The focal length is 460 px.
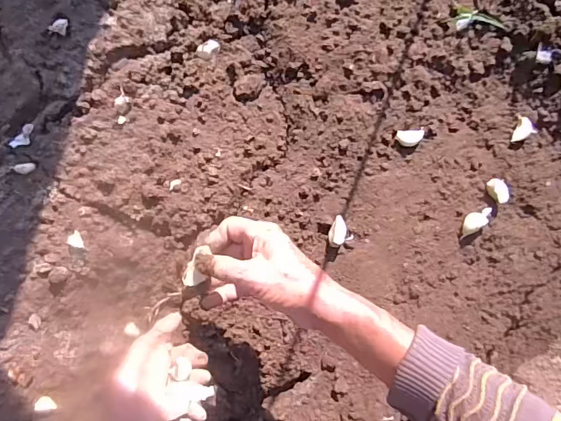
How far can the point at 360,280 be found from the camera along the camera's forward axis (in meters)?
0.552

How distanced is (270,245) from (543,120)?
0.421 meters

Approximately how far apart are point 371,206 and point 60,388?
41.8cm

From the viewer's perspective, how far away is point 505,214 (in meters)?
0.594

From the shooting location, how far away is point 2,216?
1.717 ft

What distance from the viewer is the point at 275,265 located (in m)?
0.376

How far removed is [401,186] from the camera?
1.906ft

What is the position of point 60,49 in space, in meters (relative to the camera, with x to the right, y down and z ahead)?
(-0.258, -0.189, 0.541)

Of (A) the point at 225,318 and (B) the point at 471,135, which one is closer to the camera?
(A) the point at 225,318

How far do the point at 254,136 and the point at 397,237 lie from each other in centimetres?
21.4

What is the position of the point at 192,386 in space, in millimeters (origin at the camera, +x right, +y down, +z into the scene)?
(-75, 149, 393)

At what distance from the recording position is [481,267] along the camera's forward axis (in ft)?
1.894

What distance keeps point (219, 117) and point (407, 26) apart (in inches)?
10.27

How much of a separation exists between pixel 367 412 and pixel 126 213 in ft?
1.186

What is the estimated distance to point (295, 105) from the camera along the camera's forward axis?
22.19 inches

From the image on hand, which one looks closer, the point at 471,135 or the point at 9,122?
the point at 9,122

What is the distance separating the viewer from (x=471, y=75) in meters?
0.586

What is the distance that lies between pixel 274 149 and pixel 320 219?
0.333ft

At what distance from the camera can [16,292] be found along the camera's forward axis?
0.525 metres

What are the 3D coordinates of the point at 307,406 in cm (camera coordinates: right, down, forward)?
(3.2, 23.0, 54.4)
